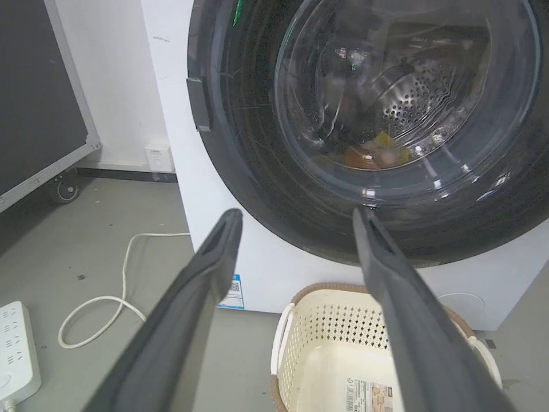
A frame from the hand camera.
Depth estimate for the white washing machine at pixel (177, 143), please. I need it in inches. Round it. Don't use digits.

sixteen inches

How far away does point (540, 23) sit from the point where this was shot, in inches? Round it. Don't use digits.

ten inches

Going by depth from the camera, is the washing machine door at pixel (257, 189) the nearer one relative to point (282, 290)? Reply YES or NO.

YES

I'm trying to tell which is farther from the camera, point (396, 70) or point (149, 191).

point (149, 191)

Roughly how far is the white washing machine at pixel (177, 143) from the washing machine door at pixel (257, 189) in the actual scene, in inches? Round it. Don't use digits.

five inches

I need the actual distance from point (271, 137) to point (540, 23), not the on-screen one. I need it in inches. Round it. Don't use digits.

thirteen inches

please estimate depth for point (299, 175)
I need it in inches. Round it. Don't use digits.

sixteen inches

